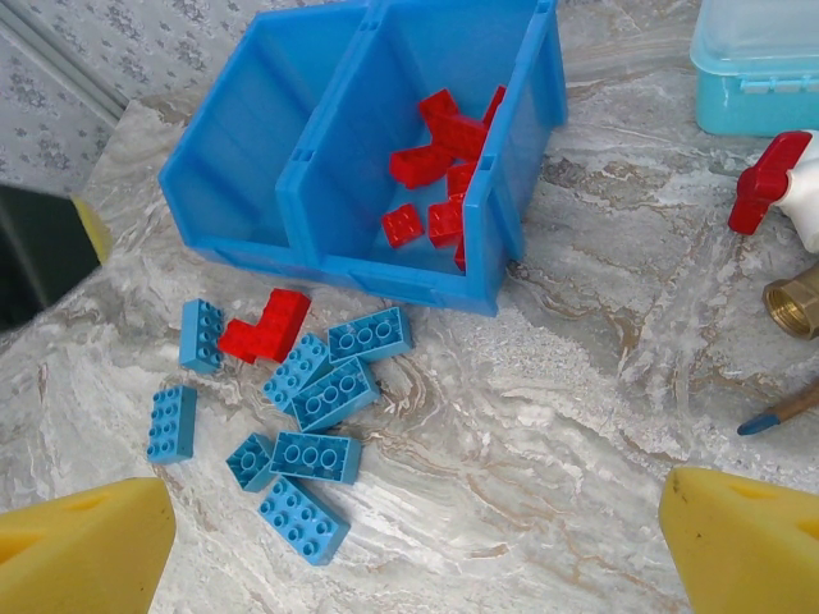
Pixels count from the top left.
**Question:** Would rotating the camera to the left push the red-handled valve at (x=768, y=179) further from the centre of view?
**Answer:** yes

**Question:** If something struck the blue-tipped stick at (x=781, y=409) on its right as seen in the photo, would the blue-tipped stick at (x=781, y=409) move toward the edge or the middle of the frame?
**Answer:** the middle

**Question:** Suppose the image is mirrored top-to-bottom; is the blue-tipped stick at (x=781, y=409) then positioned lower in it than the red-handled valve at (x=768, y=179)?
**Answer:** no

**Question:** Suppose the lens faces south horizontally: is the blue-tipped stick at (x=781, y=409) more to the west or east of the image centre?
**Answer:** west

